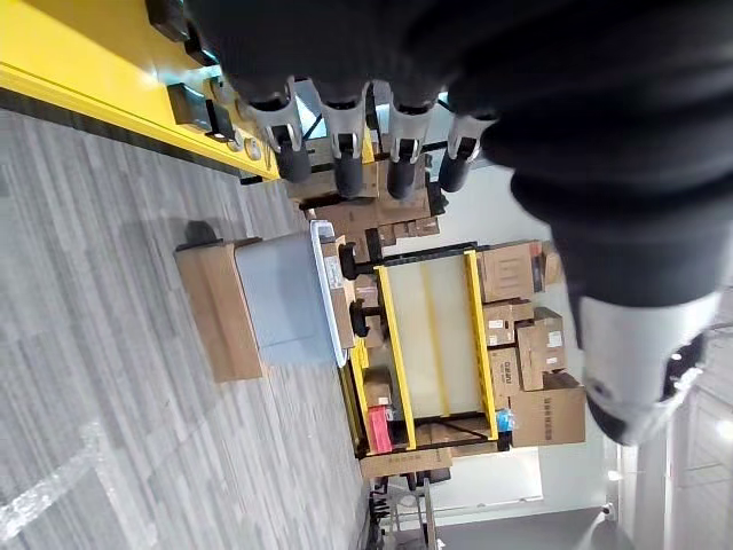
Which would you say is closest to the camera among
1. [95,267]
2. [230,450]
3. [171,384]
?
[95,267]

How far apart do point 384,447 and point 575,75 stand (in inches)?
121.91

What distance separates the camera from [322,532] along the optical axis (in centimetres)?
193.3

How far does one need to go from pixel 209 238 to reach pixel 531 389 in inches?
94.28

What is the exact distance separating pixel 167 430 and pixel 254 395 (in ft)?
1.625

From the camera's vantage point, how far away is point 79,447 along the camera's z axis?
67.4 cm

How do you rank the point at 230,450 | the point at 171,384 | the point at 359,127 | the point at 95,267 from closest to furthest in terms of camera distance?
the point at 359,127, the point at 95,267, the point at 171,384, the point at 230,450

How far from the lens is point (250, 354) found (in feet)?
3.741

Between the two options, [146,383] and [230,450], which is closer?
[146,383]

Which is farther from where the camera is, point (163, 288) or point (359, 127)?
point (163, 288)

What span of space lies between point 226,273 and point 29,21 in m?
0.673

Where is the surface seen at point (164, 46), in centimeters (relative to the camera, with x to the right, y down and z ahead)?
(-48.5, -57.8, 82.5)

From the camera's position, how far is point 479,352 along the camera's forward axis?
2.722 meters

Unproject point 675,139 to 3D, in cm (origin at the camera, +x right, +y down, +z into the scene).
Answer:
(5.6, -3.0, 6.7)

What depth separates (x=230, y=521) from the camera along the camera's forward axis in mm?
1119

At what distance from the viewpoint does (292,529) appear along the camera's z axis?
1.567 meters

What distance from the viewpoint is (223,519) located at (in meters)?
1.087

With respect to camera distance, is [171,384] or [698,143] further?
[171,384]

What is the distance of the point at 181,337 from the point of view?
3.329 feet

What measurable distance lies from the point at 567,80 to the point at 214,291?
45.50 inches

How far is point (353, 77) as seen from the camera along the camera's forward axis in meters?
0.072

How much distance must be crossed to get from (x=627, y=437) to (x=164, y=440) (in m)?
1.001

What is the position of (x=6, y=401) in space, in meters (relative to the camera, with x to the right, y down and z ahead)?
(-0.582, 0.166, 0.559)
